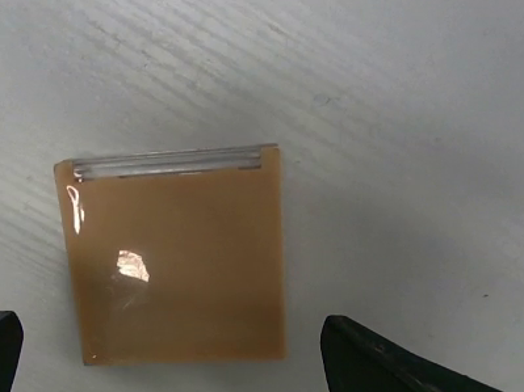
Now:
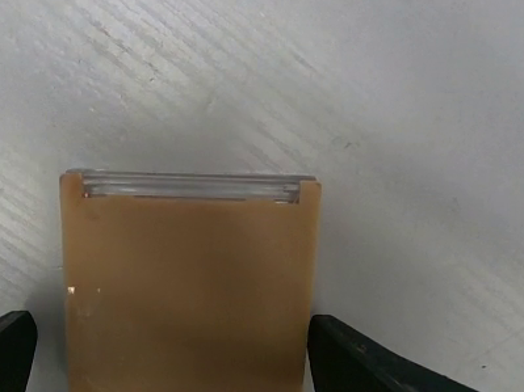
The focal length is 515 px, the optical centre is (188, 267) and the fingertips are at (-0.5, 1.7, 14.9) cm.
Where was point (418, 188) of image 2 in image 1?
[398, 132]
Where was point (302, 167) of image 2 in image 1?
[289, 126]
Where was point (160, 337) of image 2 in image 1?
[155, 300]
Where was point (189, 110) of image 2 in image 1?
[181, 88]
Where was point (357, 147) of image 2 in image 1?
[338, 101]
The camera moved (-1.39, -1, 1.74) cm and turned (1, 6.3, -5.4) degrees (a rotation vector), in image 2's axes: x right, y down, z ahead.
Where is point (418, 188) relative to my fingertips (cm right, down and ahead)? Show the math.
In image 1: (398, 132)
Lens distortion: small
Corrected for the turn = (398, 132) rotated by (-1, -6.3, 5.4) degrees = (345, 163)
Shift in x = 345 - 418 = -73 px
Pixels from centre = 345 - 188 = 157 px
Depth = (focal length × move right - pixels from centre × move ahead) / shift = (515 × (-1.39) - 157 × 1.74) / (-73) = (-715.85 - 273.18) / (-73) = -989.03 / (-73) = 13.5 cm
Right of the camera = (x - centre x) × depth / focal length = (418 - 188) × 13.5 / 515 = 6.0 cm
Down from the camera = (y - centre y) × depth / focal length = (188 - 267) × 13.5 / 515 = -2.1 cm
Offset = (right, down, depth) - fingertips = (6.0, -2.1, 13.5) - (-0.5, 1.7, 14.9) = (6.5, -3.8, -1.4) cm
Between the fingers? no
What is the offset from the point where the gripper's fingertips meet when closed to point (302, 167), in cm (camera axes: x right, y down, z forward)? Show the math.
In image 1: (289, 126)
Lens distortion: small
Corrected for the turn = (289, 126) rotated by (-1, -6.3, 5.4) degrees = (243, 145)
Shift in x = 243 - 302 = -59 px
Pixels from centre = 243 - 188 = 55 px
Depth = (focal length × move right - pixels from centre × move ahead) / shift = (515 × (-1.39) - 55 × 1.74) / (-59) = (-715.85 - 95.7) / (-59) = -811.55 / (-59) = 13.8 cm
Right of the camera = (x - centre x) × depth / focal length = (302 - 188) × 13.8 / 515 = 3.1 cm
Down from the camera = (y - centre y) × depth / focal length = (167 - 267) × 13.8 / 515 = -2.7 cm
Offset = (right, down, depth) - fingertips = (3.1, -2.7, 13.8) - (-0.5, 1.7, 14.9) = (3.6, -4.4, -1.1) cm
Between the fingers? no
